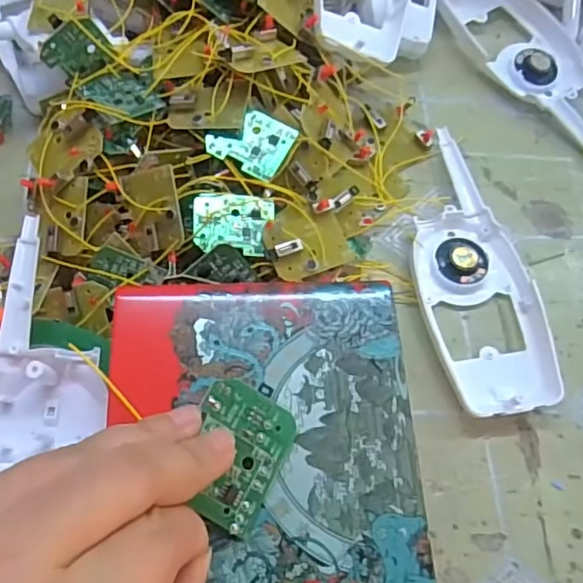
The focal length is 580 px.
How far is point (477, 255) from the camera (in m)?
0.306
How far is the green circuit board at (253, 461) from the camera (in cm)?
18.9
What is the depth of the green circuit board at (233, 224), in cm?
29.6
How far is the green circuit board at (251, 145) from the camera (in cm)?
30.4
